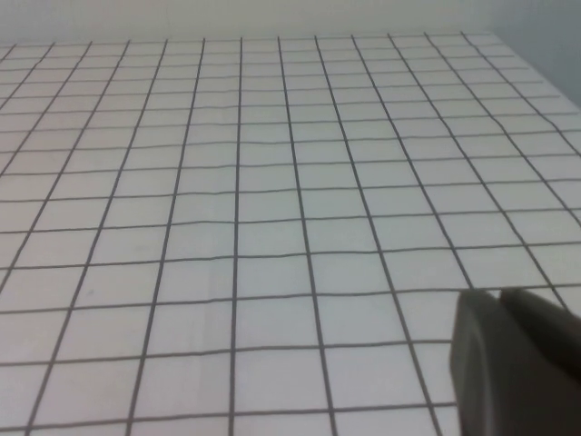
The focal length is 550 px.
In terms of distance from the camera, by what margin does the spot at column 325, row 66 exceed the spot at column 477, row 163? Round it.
19 centimetres
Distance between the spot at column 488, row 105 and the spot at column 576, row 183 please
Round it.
15 centimetres
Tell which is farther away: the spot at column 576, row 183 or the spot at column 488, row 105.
the spot at column 488, row 105
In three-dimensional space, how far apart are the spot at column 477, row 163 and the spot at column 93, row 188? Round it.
33 centimetres
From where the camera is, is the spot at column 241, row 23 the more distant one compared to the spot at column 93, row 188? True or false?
true
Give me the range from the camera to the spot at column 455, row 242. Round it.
40 centimetres
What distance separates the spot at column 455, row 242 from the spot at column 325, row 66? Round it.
35 centimetres
